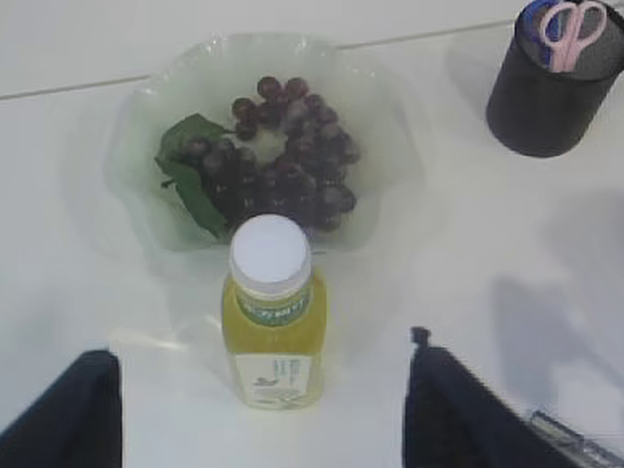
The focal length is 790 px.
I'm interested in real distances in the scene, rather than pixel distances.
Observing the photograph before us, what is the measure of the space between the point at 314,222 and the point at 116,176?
0.180m

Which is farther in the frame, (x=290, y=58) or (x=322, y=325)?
(x=290, y=58)

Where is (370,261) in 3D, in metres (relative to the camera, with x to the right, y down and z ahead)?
(0.045, 0.021, 0.612)

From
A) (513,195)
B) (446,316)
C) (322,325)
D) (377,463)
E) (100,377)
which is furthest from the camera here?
(513,195)

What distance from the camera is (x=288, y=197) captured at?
0.561m

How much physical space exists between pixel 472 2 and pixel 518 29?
16.0cm

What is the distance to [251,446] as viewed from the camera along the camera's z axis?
1.797ft

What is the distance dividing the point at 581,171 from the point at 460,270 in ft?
0.446

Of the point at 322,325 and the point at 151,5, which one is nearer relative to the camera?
the point at 322,325

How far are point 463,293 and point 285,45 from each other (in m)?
0.245

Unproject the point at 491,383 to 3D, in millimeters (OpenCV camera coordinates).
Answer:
(124, 104, 572)

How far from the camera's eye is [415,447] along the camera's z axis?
11.6 centimetres

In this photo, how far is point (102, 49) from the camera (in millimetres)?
705

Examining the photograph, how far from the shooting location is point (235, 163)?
58.3cm

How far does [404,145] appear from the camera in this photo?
0.602 meters

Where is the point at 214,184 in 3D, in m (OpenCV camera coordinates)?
(-0.071, -0.037, 0.575)

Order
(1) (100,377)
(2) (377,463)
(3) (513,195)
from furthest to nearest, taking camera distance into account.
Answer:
1. (3) (513,195)
2. (2) (377,463)
3. (1) (100,377)

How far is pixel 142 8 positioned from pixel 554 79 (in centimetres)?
37.9

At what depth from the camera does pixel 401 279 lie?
1.989ft

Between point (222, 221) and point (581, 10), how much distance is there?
297 mm

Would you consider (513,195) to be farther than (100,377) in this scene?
Yes

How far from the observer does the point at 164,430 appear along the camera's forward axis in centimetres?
55.1

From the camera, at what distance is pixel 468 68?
27.51 inches
